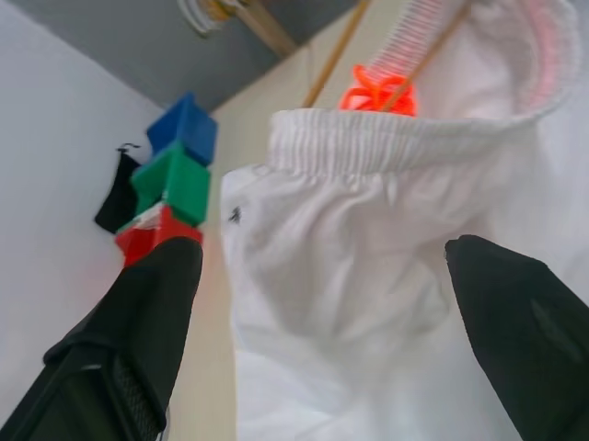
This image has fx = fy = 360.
(1) The spot at pixel (505,388) from the spot at pixel (148,134), distance (cm)? Return JSON.
Solution: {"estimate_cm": 80.2}
(2) ok so the spot at pixel (203,178) and the spot at pixel (165,248), which one is further away from the camera in this shot
Return JSON.
Solution: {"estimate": "spot at pixel (203,178)"}
(3) Out of the spot at pixel (523,287) and the spot at pixel (157,124), which is closer in? Return JSON.
Solution: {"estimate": "spot at pixel (523,287)"}
(4) How much distance separates the camera from the spot at pixel (144,154) (cm)? Return JSON.
Solution: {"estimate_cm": 77.6}
(5) Guess how far the spot at pixel (505,388) is from the lens. [cm] Return JSON.
Solution: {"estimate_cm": 7.4}
(6) From the spot at pixel (203,178), how far is the spot at pixel (144,154) (cm)? Return JSON.
Solution: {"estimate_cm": 23.7}
(7) Depth of the spot at pixel (148,134) from the viewer (cm)? Return JSON.
Solution: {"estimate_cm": 76.2}
(8) Please give distance of the spot at pixel (523,287) from the spot at pixel (157,124). [cm] Return JSON.
Solution: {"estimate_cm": 77.6}
